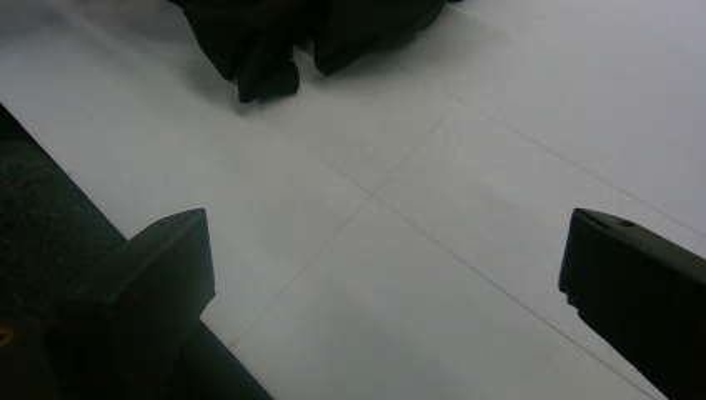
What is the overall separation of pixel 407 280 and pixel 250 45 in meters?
0.17

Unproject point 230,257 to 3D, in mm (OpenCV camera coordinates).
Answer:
(-66, 31, 196)

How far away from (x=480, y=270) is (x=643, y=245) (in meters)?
0.12

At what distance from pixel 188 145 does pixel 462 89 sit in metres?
0.18

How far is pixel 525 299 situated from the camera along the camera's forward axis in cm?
18.0

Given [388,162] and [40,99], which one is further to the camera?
[40,99]

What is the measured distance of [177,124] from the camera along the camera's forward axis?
23.8 cm

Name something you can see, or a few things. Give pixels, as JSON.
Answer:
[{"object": "cloth", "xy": [308, 32]}]

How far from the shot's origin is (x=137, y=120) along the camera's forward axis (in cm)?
24.1

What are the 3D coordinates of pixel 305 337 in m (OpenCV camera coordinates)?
(-0.023, 0.067, 0.176)

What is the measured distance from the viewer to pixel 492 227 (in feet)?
0.65

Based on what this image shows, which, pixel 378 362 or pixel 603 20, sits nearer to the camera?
pixel 378 362

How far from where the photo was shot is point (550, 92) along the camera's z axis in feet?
0.79

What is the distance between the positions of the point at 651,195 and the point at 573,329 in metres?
0.10

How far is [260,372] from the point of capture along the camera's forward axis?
16.9 centimetres

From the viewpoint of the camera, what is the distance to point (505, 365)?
0.17 meters

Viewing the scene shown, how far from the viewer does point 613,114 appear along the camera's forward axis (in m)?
0.23

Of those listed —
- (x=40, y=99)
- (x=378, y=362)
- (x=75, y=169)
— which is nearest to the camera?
(x=378, y=362)
